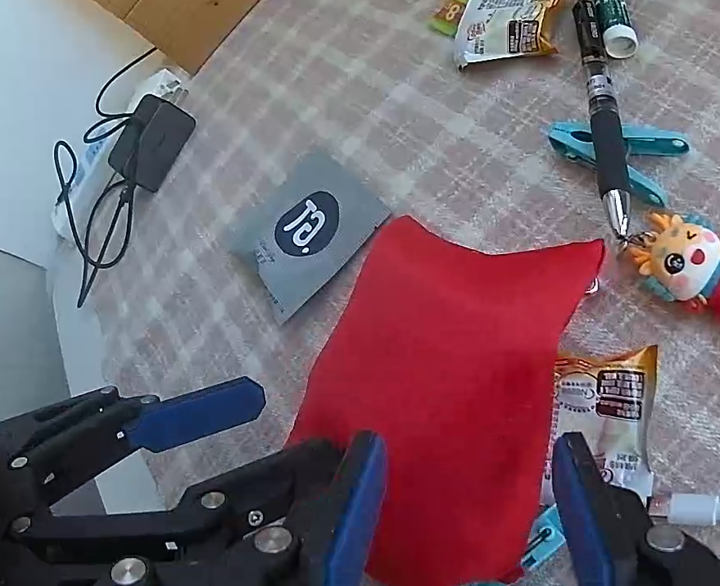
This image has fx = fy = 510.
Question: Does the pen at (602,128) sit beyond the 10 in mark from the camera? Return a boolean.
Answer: False

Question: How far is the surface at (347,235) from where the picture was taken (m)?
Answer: About 0.239 m.

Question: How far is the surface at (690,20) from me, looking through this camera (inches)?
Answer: I'd estimate 6.6 in.

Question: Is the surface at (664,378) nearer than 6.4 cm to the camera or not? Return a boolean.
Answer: False

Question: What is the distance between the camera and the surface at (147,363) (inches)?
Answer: Somewhere near 12.3 in.

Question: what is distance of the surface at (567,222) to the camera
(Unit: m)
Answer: Depth: 0.177 m.

